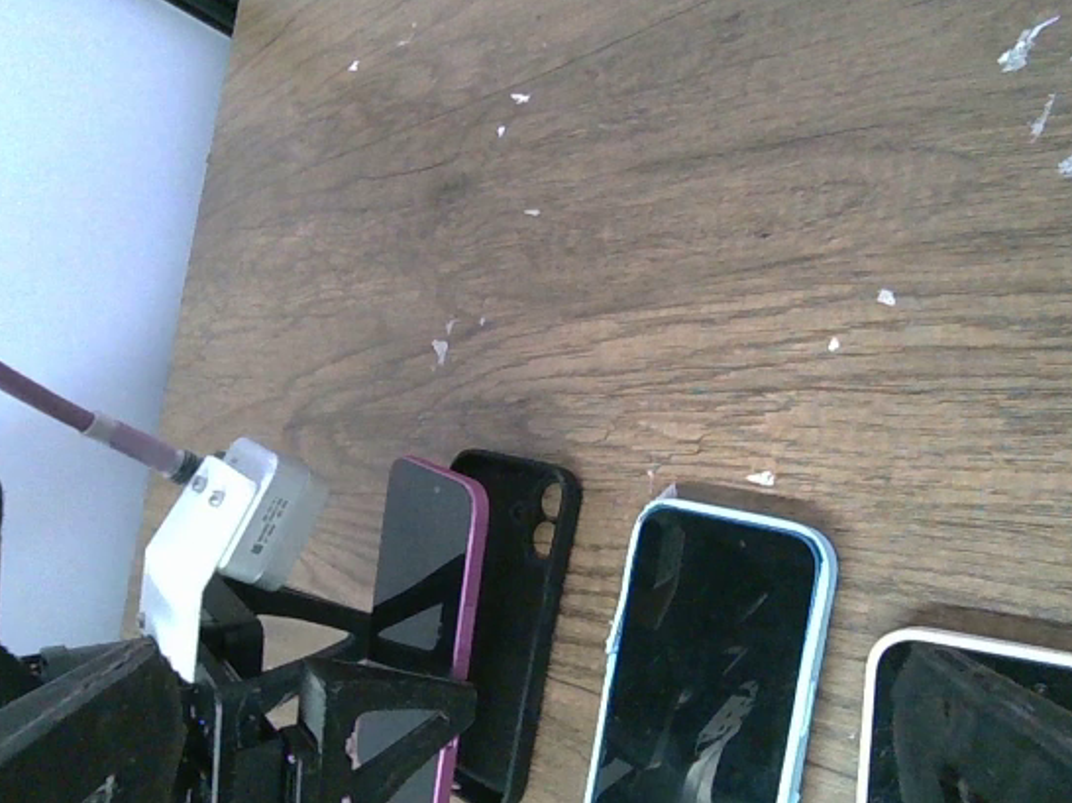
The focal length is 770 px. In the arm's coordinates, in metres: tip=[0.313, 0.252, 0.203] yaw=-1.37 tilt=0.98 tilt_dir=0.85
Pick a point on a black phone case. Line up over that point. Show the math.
Black phone case: at (521, 584)
Where the gripper would land: (952, 663)
Offset right in the picture ≈ -0.163 m
Offset up in the picture ≈ 0.030 m
Picture right, in the arm's axes = (cos(yaw), sin(yaw)) = (cos(-1.37), sin(-1.37)) = (0.199, -0.980)
Picture up, in the arm's axes = (-sin(yaw), cos(yaw)) = (0.980, 0.199)
Move = offset right × picture right + offset up × picture up = -0.163 × (0.199, -0.980) + 0.030 × (0.980, 0.199) = (-0.003, 0.166) m
New position = tip + move = (0.313, 0.252) + (-0.003, 0.166) = (0.310, 0.418) m
Length of the move = √((-0.003)² + 0.166²) = 0.166 m
Lined up already (within 0.02 m)? 0.166 ≥ 0.02, so no
